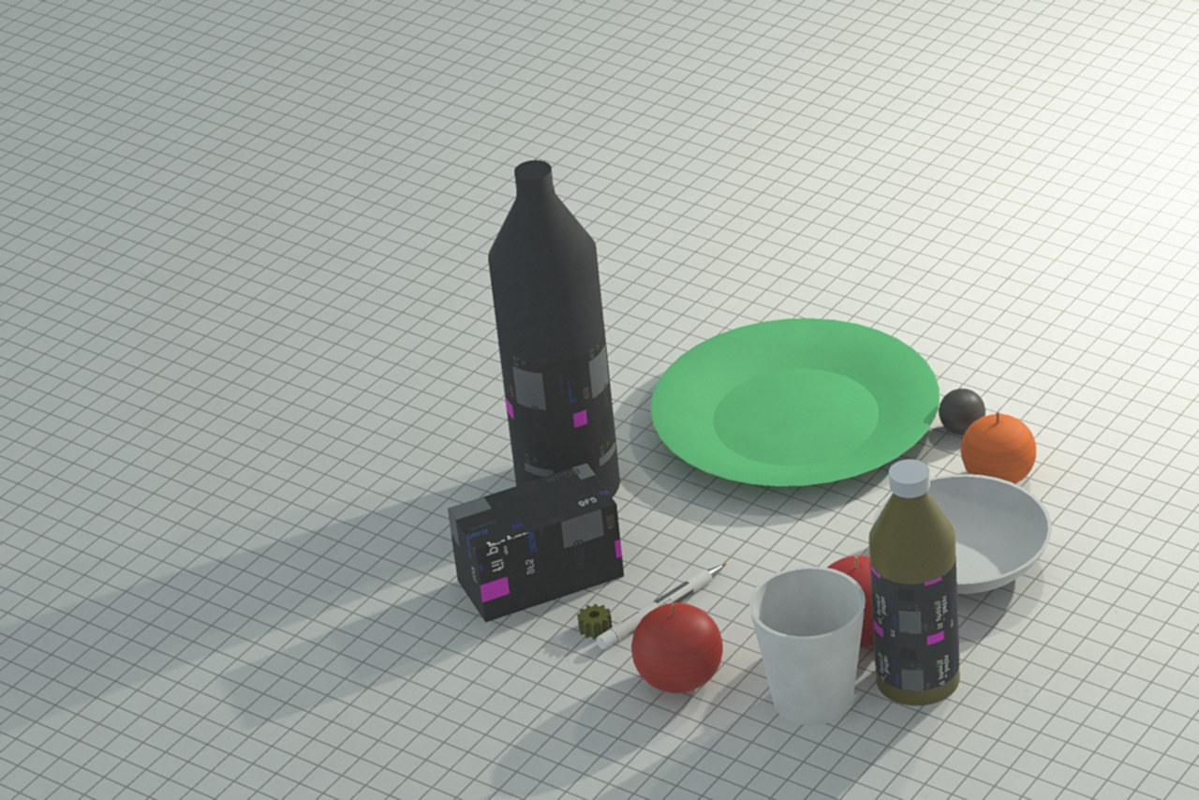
Depth reading at the plate at pixel (795, 402) in m? No need to be exact.
3.0

Please compare the cup at pixel (809, 641) and the point at (1136, 278) and say which is nearer to the camera.
cup at pixel (809, 641)

how far away is the plate at pixel (795, 402) from the box at pixel (536, 542)
[m] No need to be exact.
0.3

